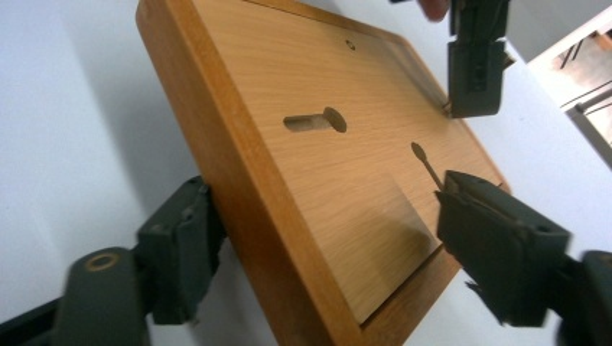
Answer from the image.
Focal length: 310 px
Estimate the camera's range to point [172, 84]. Use centimeters. -> 7.7
What's the camera's distance to point [220, 87]? Use centimeters. -> 7.0
Which of point [397, 23] or point [129, 140] is the shorter distance from the camera? -> point [129, 140]
